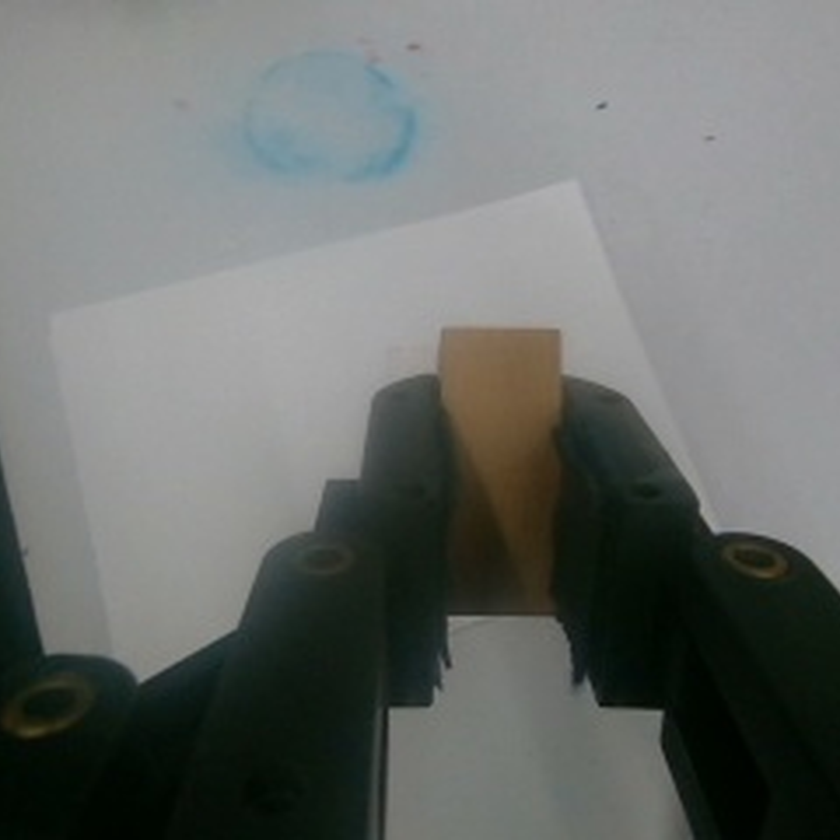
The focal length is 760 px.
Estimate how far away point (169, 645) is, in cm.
17.1
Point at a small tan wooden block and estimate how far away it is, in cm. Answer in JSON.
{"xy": [512, 498], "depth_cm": 9.7}
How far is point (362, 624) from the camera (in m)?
0.063
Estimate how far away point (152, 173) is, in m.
0.207
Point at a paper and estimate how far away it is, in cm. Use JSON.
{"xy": [225, 369], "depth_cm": 19.1}
